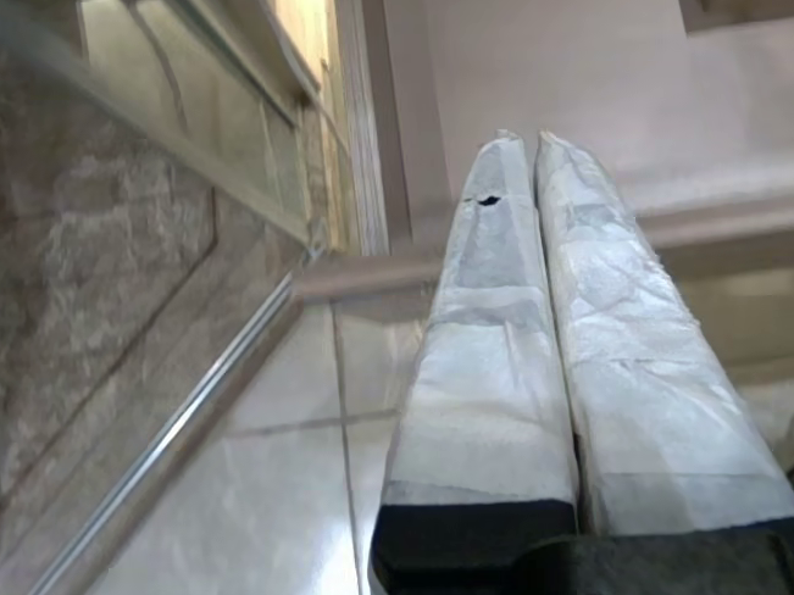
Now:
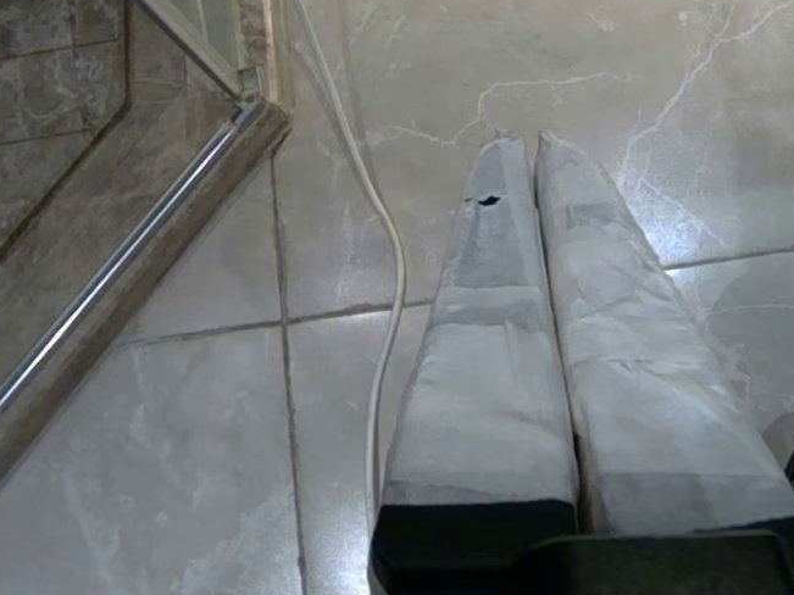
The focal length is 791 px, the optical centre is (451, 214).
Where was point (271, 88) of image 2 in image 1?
[333, 236]
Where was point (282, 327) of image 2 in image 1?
[342, 424]
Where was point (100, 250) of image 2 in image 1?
[200, 365]
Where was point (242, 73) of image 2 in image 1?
[309, 225]
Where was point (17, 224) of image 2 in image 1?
[131, 342]
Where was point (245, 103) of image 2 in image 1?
[313, 250]
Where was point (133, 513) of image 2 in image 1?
[228, 573]
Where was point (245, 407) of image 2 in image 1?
[314, 489]
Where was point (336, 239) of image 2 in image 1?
[382, 352]
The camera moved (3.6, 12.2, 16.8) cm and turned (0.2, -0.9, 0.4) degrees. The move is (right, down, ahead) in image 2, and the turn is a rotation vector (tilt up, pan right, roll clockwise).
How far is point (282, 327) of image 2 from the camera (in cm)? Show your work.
Same point in image 1: (342, 424)
Lens distortion: small
With the camera's turn undone = (342, 424) rotated by (-0.2, 0.9, -0.4) degrees = (356, 427)
Disparity in y = 427 - 327 = 100 px
Pixels from centre = 427 - 214 = 213 px
Depth = (focal length · move down - pixels from centre · move ahead) / disparity = (791 · 12.2 - 213 · 16.8) / 100 = (9650.2 - 3578.4) / 100 = 6071.8 / 100 = 60.7 cm
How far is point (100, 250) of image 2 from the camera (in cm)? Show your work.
Same point in image 1: (200, 365)
Lens distortion: small
With the camera's turn undone = (200, 365) rotated by (-0.2, 0.9, -0.4) degrees = (215, 369)
Disparity in y = 369 - 250 = 119 px
Pixels from centre = 369 - 214 = 155 px
Depth = (focal length · move down - pixels from centre · move ahead) / disparity = (791 · 12.2 - 155 · 16.8) / 119 = (9650.2 - 2604) / 119 = 7046.2 / 119 = 59.2 cm
